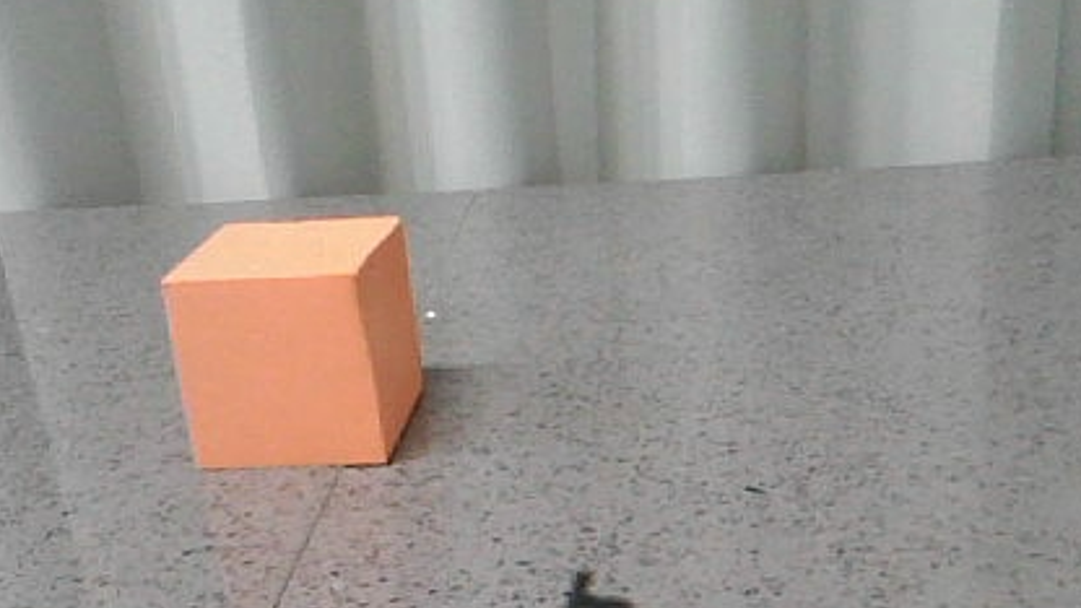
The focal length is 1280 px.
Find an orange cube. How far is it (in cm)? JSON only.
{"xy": [292, 341], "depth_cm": 38.0}
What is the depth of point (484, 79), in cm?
68.8
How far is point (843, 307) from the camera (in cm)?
48.9
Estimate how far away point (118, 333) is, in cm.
52.4
